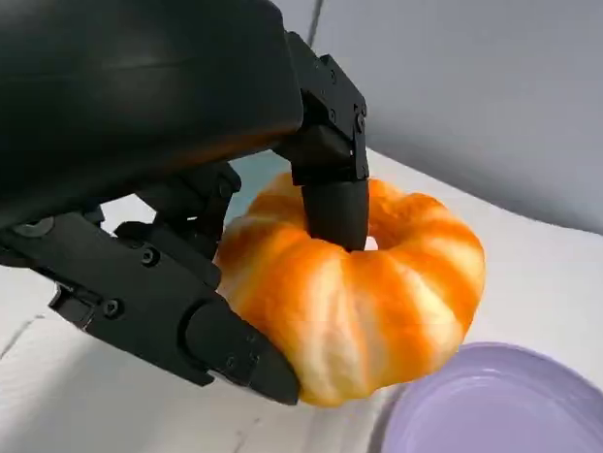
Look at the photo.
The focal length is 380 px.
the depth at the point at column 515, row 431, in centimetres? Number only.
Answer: 25.2
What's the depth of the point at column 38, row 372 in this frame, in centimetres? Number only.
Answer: 21.4
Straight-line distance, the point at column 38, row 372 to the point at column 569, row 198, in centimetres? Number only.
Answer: 50.8
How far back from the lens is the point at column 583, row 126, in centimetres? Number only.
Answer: 36.5
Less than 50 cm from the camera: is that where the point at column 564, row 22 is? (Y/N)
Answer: Y
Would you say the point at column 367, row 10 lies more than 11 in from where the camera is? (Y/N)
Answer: Y
